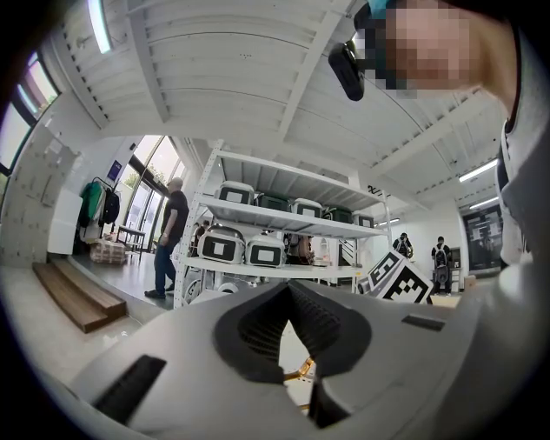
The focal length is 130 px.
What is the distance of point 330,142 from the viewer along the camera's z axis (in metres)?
1.780

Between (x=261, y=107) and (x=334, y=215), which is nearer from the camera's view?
(x=334, y=215)

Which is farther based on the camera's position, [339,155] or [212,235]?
[339,155]

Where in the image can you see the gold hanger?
(300, 373)

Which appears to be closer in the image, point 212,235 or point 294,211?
point 212,235

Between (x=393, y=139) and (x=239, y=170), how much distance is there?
2.275 meters

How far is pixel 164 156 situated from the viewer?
341.4 cm

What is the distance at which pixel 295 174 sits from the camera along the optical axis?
1.112 m

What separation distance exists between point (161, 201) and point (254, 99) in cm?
452.1

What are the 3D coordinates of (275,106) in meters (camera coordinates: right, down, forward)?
(-0.004, -1.440, 1.350)

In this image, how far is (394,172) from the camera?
2038mm

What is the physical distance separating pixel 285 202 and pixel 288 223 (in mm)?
215

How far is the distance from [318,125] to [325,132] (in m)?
0.166

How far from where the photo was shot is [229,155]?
962mm

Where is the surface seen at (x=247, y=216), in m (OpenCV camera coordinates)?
(-0.243, -0.034, 1.134)

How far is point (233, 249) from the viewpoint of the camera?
890mm

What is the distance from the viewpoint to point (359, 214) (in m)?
1.269

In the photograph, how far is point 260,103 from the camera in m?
1.329
